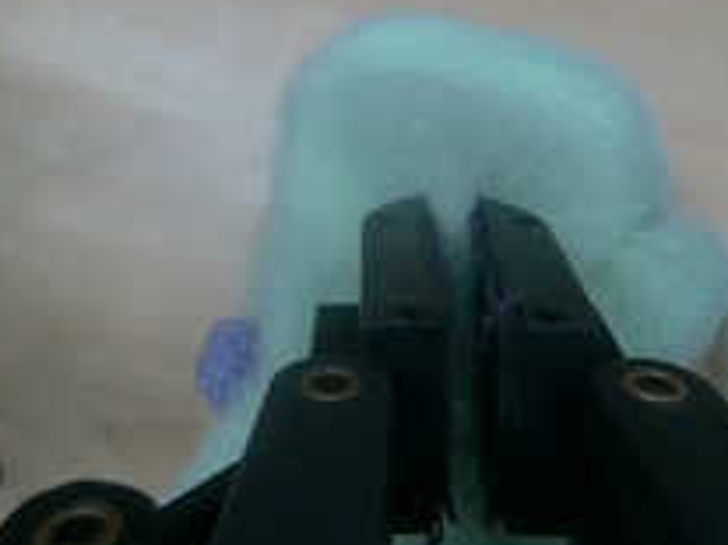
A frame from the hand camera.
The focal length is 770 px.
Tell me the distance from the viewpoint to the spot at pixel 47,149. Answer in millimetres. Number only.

214

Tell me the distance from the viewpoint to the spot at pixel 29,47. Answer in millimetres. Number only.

228

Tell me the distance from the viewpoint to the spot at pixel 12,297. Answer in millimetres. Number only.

198

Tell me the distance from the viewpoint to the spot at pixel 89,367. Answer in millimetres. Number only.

189

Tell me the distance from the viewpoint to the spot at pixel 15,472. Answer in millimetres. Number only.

182

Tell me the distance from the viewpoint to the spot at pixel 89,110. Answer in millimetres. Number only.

218

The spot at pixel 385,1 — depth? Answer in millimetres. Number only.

223

